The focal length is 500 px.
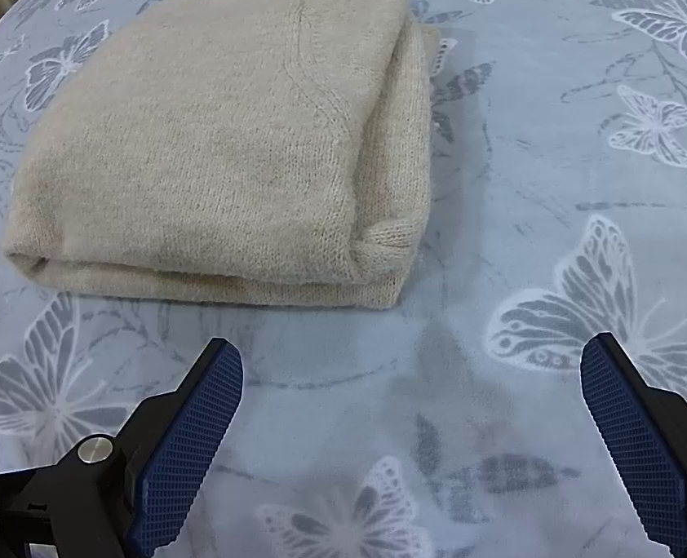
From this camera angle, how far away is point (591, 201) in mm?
245

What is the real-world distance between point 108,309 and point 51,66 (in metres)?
0.354

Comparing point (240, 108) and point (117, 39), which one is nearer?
point (240, 108)

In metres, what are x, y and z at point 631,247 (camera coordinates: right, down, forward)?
(0.145, -0.013, 0.227)

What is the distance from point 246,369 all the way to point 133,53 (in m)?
0.205

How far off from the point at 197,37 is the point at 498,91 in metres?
0.198

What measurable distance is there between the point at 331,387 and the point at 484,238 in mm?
106

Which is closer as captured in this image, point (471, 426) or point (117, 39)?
point (471, 426)

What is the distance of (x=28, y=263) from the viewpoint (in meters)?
0.263

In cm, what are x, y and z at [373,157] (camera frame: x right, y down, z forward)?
(1.3, -5.5, 22.5)

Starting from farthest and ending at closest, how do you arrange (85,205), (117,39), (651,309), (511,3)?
(511,3) > (117,39) > (85,205) > (651,309)

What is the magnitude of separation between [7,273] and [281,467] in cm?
25.1

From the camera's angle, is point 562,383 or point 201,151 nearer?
point 562,383

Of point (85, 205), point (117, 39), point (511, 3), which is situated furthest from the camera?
point (511, 3)

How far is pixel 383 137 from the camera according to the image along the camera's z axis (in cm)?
22.9

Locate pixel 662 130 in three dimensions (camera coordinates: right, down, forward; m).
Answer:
(0.196, -0.088, 0.257)

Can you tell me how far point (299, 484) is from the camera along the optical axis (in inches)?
8.15

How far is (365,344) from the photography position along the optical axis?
23.6 centimetres

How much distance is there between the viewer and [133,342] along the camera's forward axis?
26.2cm

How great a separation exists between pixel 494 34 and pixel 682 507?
350 millimetres

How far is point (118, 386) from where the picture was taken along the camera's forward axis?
0.819 feet

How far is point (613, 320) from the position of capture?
8.32 inches

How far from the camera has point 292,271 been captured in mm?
212
